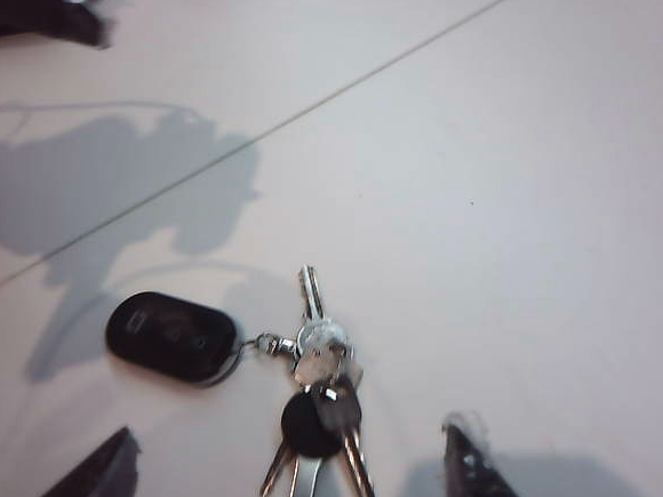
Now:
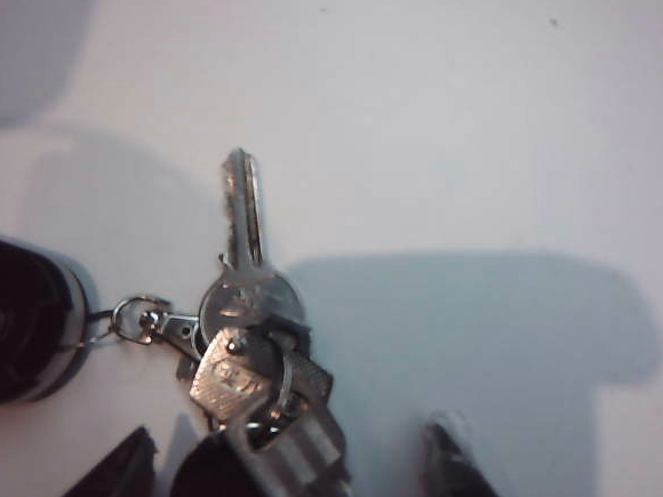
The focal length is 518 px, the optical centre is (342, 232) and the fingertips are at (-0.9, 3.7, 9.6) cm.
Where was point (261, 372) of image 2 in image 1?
[327, 365]
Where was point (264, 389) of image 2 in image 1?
[328, 373]
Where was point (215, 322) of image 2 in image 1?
[305, 343]
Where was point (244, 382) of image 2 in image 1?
[319, 369]
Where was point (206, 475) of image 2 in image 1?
[301, 409]
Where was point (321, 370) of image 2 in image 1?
[357, 365]
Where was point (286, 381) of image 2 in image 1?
[338, 368]
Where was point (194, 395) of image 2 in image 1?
[297, 374]
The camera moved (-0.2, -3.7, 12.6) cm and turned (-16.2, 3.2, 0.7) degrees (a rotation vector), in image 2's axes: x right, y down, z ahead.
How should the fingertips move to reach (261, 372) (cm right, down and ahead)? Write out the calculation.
Match in image 1: (327, 365)
Lens distortion: small
Corrected for the turn = (327, 365) rotated by (16.2, -3.2, -0.7) degrees = (299, 216)
Disparity in y = 216 - 372 = -156 px
Pixels from centre = 216 - 232 = -16 px
Depth = (focal length * move down - pixels from centre * move ahead) / disparity = (518 * (-3.7) - (-16) * 12.6) / (-156) = (-1916.6 - (-201.6)) / (-156) = -1715 / (-156) = 11.0 cm
Right of the camera = (x - centre x) * depth / focal length = (261 - 342) * 11.0 / 518 = -1.7 cm
Down from the camera = (y - centre y) * depth / focal length = (372 - 232) * 11.0 / 518 = 3.0 cm
Offset = (right, down, depth) - fingertips = (-1.7, 3.0, 11.0) - (-0.9, 3.7, 9.6) = (-0.8, -0.7, 1.4) cm
Between the fingers? no
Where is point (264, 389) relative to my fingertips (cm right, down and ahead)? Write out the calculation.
Match in image 1: (328, 373)
Lens distortion: small
Corrected for the turn = (328, 373) rotated by (16.2, -3.2, -0.7) degrees = (301, 224)
Disparity in y = 224 - 389 = -165 px
Pixels from centre = 224 - 232 = -8 px
Depth = (focal length * move down - pixels from centre * move ahead) / disparity = (518 * (-3.7) - (-8) * 12.6) / (-165) = (-1916.6 - (-100.8)) / (-165) = -1815.8 / (-165) = 11.0 cm
Right of the camera = (x - centre x) * depth / focal length = (264 - 342) * 11.0 / 518 = -1.7 cm
Down from the camera = (y - centre y) * depth / focal length = (389 - 232) * 11.0 / 518 = 3.3 cm
Offset = (right, down, depth) - fingertips = (-1.7, 3.3, 11.0) - (-0.9, 3.7, 9.6) = (-0.8, -0.4, 1.4) cm
Between the fingers? maybe
